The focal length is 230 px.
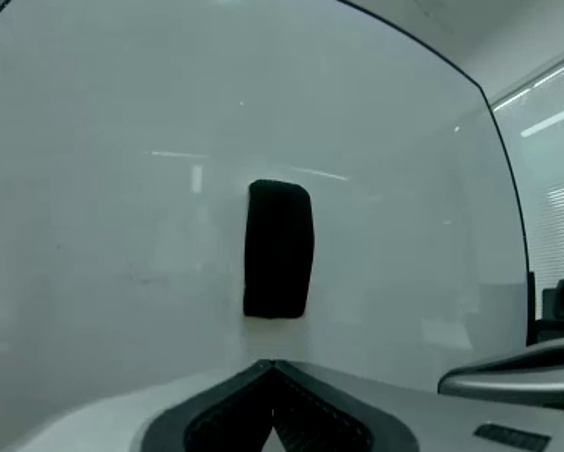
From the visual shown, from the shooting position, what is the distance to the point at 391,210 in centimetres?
25.3

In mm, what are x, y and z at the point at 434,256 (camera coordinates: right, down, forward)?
(195, 35, 264)

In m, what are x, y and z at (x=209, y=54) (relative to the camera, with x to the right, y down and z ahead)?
(-0.083, -0.206, 0.235)

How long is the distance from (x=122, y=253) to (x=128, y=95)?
6.46 inches

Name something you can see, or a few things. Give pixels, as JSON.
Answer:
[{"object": "eraser", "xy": [278, 248]}]

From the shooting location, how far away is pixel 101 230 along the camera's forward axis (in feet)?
0.502

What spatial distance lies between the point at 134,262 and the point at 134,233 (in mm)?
23

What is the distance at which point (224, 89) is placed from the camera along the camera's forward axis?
22.7 centimetres

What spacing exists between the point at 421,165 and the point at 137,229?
350 millimetres

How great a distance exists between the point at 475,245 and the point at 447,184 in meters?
0.108

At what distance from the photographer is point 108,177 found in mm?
165

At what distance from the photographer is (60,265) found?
0.135 meters

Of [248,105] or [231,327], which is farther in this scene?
[248,105]

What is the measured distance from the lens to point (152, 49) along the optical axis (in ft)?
0.707

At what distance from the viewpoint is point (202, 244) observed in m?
0.178

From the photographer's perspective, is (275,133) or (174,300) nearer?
(174,300)

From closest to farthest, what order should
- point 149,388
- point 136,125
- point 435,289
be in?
point 149,388
point 136,125
point 435,289

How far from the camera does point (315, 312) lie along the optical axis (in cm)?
19.3
